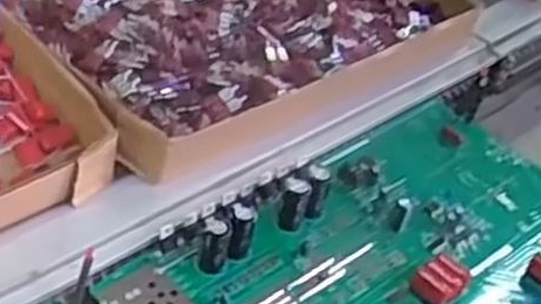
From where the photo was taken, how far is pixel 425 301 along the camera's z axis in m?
0.521

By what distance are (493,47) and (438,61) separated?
94 mm

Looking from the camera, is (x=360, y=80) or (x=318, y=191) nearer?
(x=318, y=191)

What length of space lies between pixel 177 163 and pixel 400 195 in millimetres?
142

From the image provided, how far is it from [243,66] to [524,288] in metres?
0.219

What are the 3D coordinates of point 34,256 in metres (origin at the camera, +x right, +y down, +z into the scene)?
(-0.126, 0.056, 0.474)

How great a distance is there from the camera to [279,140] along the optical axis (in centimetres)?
57.0

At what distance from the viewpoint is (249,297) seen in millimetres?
495

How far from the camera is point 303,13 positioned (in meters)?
0.682

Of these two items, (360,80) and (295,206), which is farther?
(360,80)

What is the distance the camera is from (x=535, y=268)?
55.7cm

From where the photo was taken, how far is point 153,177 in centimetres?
52.5

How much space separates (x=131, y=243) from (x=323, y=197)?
0.403ft

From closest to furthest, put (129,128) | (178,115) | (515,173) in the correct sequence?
1. (129,128)
2. (178,115)
3. (515,173)

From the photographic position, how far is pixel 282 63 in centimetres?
60.9

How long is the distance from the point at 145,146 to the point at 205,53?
0.114 m

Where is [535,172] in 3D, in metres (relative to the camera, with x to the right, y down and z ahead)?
(0.177, 0.013, 0.636)

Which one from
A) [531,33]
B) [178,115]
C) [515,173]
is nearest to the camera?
[178,115]

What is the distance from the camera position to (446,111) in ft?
2.207

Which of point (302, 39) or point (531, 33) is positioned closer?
point (302, 39)

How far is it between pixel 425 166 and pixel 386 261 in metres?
0.100

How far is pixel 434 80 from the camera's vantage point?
2.237 ft

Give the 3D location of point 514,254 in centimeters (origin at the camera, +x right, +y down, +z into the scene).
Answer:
(14.4, 6.1, 56.5)
